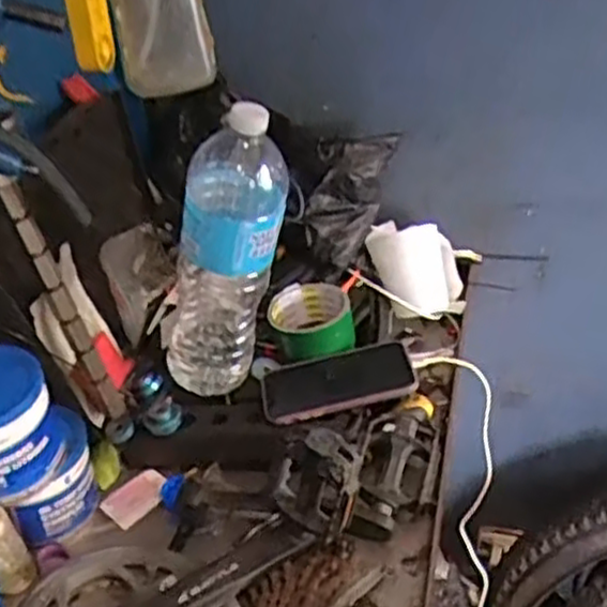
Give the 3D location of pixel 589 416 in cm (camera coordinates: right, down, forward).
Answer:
(41.8, 16.6, 117.6)

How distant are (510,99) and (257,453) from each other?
0.453 m

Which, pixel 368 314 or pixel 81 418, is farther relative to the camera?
pixel 368 314

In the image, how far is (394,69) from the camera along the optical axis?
0.898 meters

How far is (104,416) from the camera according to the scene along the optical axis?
31.23 inches

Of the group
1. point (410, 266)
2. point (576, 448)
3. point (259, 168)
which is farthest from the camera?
point (576, 448)

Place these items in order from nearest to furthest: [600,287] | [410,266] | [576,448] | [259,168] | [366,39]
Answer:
[259,168] → [366,39] → [410,266] → [600,287] → [576,448]

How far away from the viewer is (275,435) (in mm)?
777

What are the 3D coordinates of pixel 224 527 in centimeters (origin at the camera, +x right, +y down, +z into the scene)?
(-7.4, 20.8, 75.0)

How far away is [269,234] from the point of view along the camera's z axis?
0.721 m

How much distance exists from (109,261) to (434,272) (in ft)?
1.246

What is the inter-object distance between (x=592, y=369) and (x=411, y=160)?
398 millimetres

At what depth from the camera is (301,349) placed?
0.840 m

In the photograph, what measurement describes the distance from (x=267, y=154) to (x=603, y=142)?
15.14 inches

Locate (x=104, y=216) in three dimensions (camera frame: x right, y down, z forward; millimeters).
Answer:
(-224, -98, 917)

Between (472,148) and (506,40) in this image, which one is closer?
(506,40)

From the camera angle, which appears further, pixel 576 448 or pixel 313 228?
pixel 576 448

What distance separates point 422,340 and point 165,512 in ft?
1.189

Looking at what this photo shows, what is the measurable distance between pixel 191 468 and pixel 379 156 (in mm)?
394

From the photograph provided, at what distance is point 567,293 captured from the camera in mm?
1082

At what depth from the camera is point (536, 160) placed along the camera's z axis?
92.5 cm

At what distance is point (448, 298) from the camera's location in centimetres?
97.7

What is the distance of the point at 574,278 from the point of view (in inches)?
41.80
